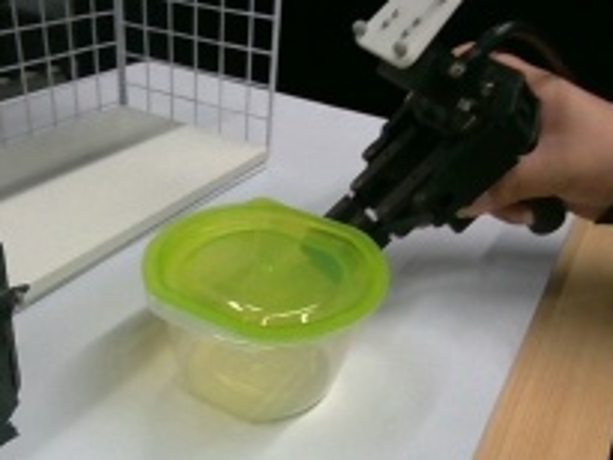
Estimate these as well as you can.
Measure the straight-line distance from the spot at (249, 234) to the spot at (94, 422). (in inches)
~4.3 in.
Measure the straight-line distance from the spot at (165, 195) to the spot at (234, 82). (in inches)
~13.1 in.
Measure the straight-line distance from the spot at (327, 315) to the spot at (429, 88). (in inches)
~5.5 in.
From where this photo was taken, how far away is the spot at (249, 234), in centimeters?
~31.1 cm.
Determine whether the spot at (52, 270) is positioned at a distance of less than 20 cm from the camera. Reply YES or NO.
NO.
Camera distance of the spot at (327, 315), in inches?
~10.1 in.
